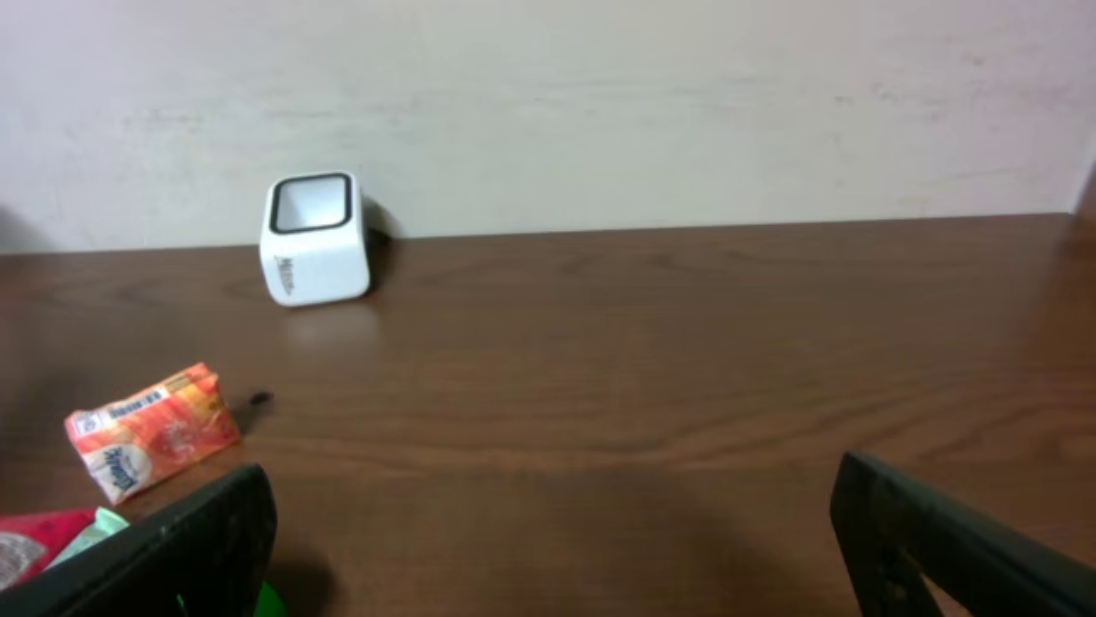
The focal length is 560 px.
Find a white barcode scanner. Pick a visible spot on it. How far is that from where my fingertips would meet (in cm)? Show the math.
Where the fingertips would meet: pixel (541, 510), depth ≈ 9.5 cm
White barcode scanner: pixel (314, 221), depth ≈ 49.9 cm
Forward = object depth - fingertip depth = 49.9 - 9.5 = 40.4 cm
Right of the fingertips ≈ -20.6 cm
Down from the fingertips ≈ -11.1 cm
Distance = √(forward² + right² + down²) = √(40.4² + (-20.6)² + (-11.1)²) = 46.7 cm
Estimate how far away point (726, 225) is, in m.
0.591
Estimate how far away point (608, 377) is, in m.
0.384
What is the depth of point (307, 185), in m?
0.522
